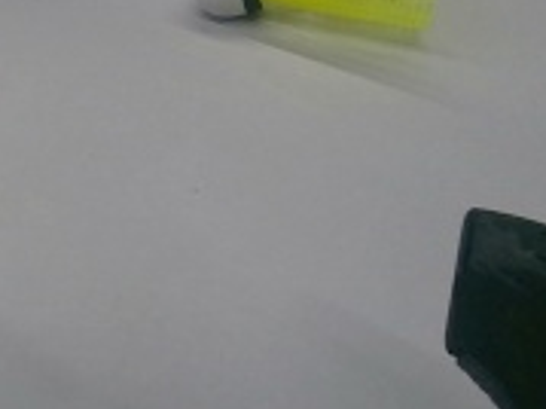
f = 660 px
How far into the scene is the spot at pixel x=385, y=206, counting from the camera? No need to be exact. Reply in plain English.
Measured from the camera, the spot at pixel x=385, y=206 is 19 cm away.
